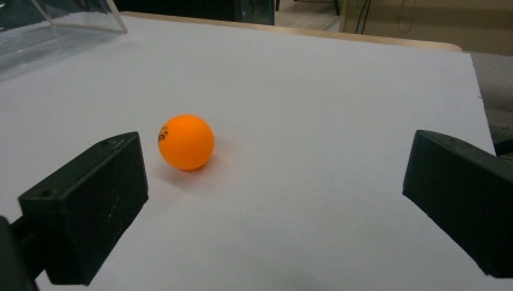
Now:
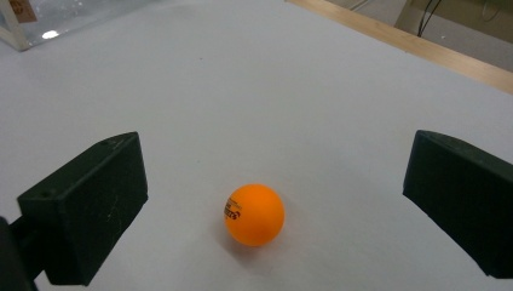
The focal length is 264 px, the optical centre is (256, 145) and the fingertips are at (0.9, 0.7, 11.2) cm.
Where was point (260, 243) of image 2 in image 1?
[195, 164]
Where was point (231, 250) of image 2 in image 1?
[170, 180]
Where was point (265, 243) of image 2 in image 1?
[201, 167]
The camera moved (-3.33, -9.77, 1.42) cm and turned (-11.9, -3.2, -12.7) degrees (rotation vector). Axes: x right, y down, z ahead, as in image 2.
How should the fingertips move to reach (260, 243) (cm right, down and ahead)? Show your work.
Match in image 1: (195, 164)
Lens distortion: small
Corrected for the turn = (195, 164) rotated by (11.9, 3.2, 12.7) degrees = (213, 97)
Parallax in y = 97 - 243 = -146 px
Pixels from centre = 97 - 145 = -48 px
Depth = (focal length * move down - pixels from centre * move ahead) / parallax = (264 * (-9.77) - (-48) * 1.42) / (-146) = (-2579.28 - (-68.16)) / (-146) = -2511.12 / (-146) = 17.2 cm
Right of the camera = (x - centre x) * depth / focal length = (260 - 256) * 17.2 / 264 = 0.3 cm
Down from the camera = (y - centre y) * depth / focal length = (243 - 145) * 17.2 / 264 = 6.4 cm
From the fingertips = (right, down, depth) - fingertips = (0.3, 6.4, 17.2) - (0.9, 0.7, 11.2) = (-0.6, 5.7, 6.0) cm
Between the fingers? no
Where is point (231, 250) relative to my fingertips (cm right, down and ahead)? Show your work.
Match in image 1: (170, 180)
Lens distortion: small
Corrected for the turn = (170, 180) rotated by (11.9, 3.2, 12.7) degrees = (186, 107)
Parallax in y = 107 - 250 = -143 px
Pixels from centre = 107 - 145 = -38 px
Depth = (focal length * move down - pixels from centre * move ahead) / parallax = (264 * (-9.77) - (-38) * 1.42) / (-143) = (-2579.28 - (-53.96)) / (-143) = -2525.32 / (-143) = 17.7 cm
Right of the camera = (x - centre x) * depth / focal length = (231 - 256) * 17.7 / 264 = -1.7 cm
Down from the camera = (y - centre y) * depth / focal length = (250 - 145) * 17.7 / 264 = 7.0 cm
From the fingertips = (right, down, depth) - fingertips = (-1.7, 7.0, 17.7) - (0.9, 0.7, 11.2) = (-2.6, 6.3, 6.5) cm
Between the fingers? no
